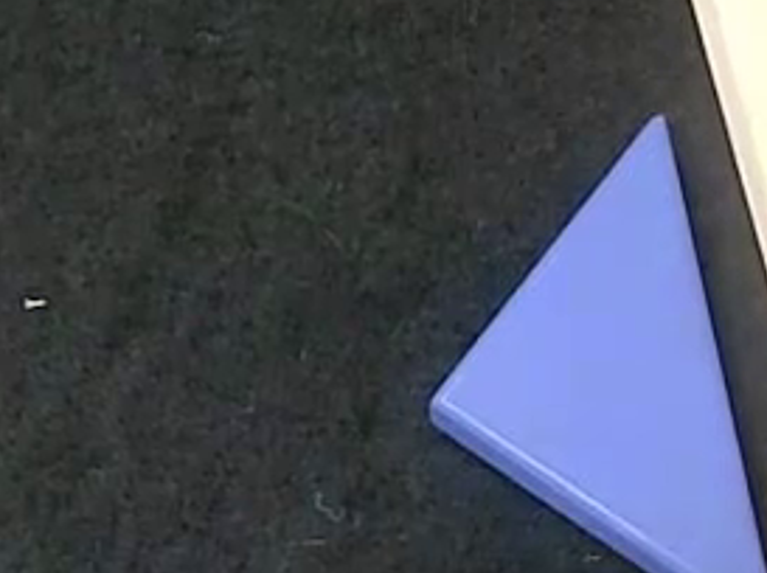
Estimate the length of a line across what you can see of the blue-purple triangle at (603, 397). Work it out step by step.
True size ≈ 3.3 cm
Opposite edges: (443, 434), (722, 371)
Size in pixels = √((722 − 443)² + (434 − 371)²) = 286 px
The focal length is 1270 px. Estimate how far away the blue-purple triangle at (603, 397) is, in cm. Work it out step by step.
Distance = focal length × true size / size in pixels = 1270 × 3.3 / 286 = 14.7 cm
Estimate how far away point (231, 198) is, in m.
0.171
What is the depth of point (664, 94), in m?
0.165
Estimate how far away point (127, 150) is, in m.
0.175
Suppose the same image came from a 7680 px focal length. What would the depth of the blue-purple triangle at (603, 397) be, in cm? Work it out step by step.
Distance = focal length × true size / size in pixels = 7680 × 3.3 / 286 = 88.6 cm
